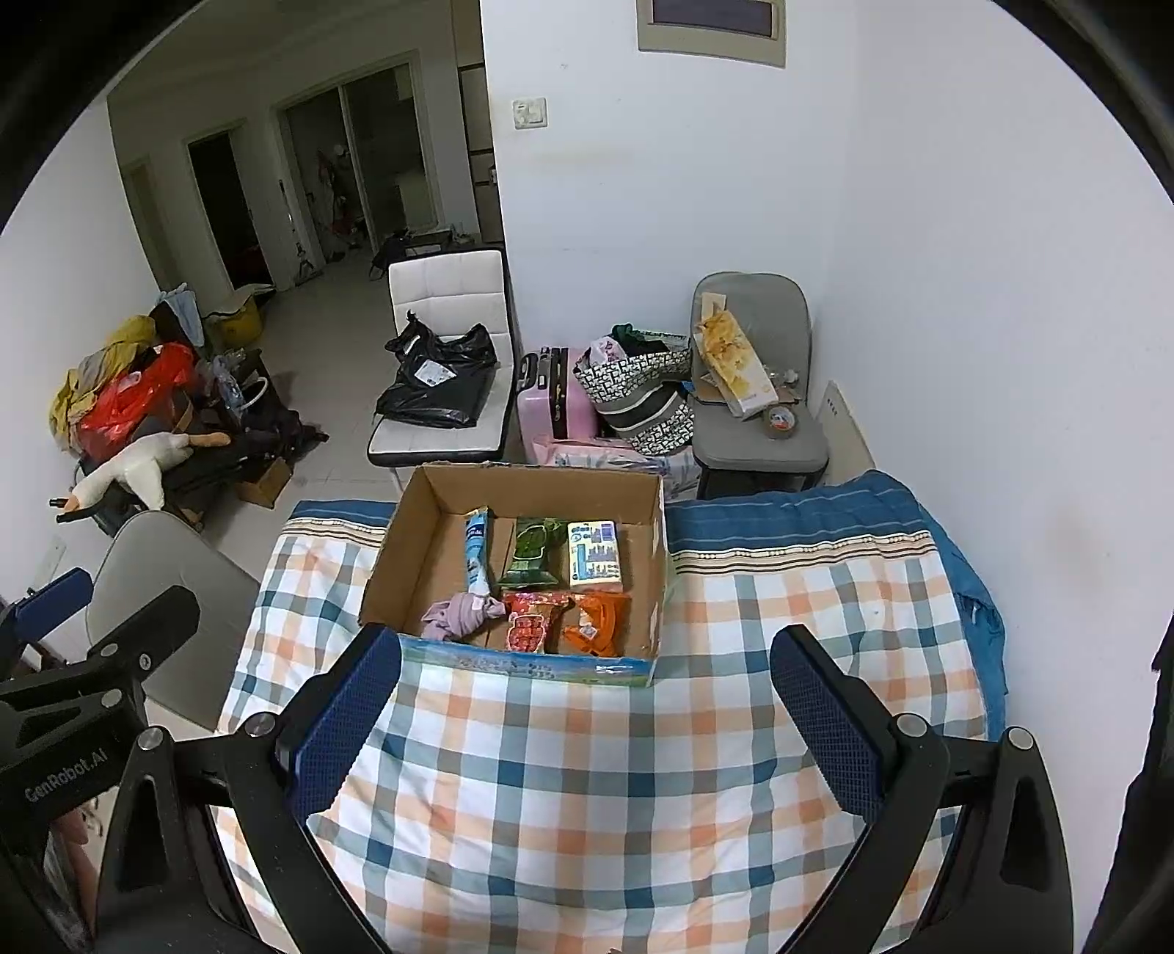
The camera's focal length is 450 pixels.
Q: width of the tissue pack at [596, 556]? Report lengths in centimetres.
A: 6.2
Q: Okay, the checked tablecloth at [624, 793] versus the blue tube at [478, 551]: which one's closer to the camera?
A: checked tablecloth
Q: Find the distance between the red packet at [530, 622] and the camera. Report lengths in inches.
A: 20.9
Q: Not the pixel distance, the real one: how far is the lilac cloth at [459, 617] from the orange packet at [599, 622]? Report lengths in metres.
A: 0.166
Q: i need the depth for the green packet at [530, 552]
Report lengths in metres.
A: 0.574
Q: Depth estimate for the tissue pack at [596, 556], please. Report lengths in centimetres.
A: 56.2
